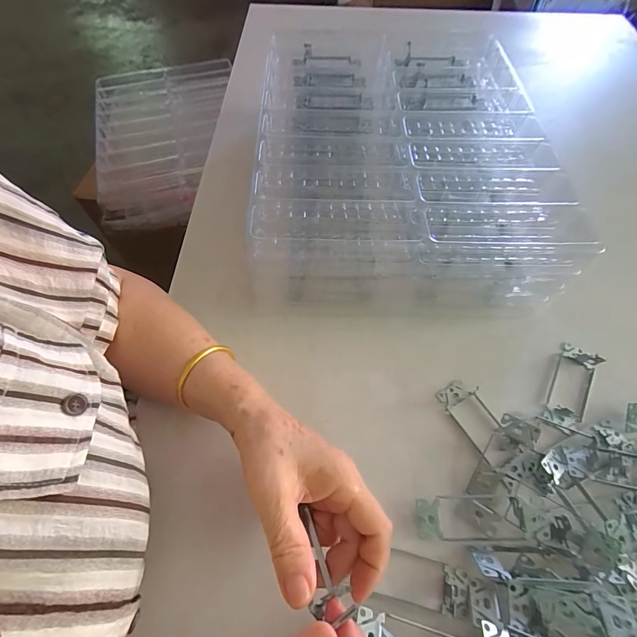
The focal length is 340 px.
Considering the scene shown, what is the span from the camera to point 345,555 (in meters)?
0.242

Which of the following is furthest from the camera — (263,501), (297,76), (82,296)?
(297,76)

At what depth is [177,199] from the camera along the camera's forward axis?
731 mm

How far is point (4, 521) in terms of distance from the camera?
0.155m

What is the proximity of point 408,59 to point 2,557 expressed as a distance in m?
0.666

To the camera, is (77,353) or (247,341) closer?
(77,353)

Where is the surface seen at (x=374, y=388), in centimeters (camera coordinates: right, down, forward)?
(6.0, 7.5, 36.4)

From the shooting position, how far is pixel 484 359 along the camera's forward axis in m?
0.381

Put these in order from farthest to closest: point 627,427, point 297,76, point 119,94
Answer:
point 119,94
point 297,76
point 627,427

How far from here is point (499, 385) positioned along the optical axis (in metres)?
0.367

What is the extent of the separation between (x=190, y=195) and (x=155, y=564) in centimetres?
67.2

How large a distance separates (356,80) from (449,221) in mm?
290

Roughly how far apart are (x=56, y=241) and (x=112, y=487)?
0.568 ft

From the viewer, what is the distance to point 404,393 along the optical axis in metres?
0.362

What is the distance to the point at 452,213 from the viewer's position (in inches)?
14.31

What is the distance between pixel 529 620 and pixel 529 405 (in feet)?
0.594

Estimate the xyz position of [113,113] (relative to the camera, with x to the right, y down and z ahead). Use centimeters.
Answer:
(-50.9, -50.9, 83.6)

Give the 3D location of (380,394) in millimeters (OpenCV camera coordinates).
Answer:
(66, 81, 361)

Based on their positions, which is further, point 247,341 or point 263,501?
point 247,341

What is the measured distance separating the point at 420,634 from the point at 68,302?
1.220 feet

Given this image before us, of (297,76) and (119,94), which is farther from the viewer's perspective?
(119,94)

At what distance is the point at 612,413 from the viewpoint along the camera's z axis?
0.350m

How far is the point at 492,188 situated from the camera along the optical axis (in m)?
0.385
